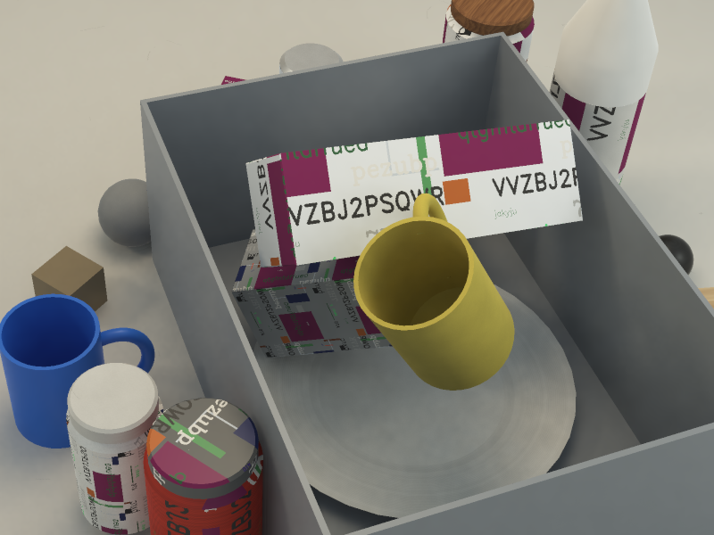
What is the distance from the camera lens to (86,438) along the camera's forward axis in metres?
0.806

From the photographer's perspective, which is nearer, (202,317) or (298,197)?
(298,197)

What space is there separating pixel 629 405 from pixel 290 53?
1.291ft

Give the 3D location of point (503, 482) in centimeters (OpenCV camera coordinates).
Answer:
(10.5, 15.4, 91.3)

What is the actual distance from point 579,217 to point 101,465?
1.236ft

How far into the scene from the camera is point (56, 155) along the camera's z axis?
114.7 cm

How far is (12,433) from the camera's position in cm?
93.5

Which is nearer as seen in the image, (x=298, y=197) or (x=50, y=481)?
(x=298, y=197)

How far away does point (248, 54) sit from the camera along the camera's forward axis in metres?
1.267

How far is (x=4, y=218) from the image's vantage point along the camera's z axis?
1.088 m

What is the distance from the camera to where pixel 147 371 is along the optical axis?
93.9cm

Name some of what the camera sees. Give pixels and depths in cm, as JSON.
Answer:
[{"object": "box", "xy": [390, 177], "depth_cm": 85.5}, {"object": "jar", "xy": [203, 471], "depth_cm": 76.1}]

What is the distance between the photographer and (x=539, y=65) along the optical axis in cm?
128.4

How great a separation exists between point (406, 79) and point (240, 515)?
40.0cm

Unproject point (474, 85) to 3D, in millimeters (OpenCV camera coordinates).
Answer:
(97, -151, 1055)

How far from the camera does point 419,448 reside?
3.083 feet

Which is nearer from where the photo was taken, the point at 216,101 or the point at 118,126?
the point at 216,101

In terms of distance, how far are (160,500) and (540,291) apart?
41.6 centimetres
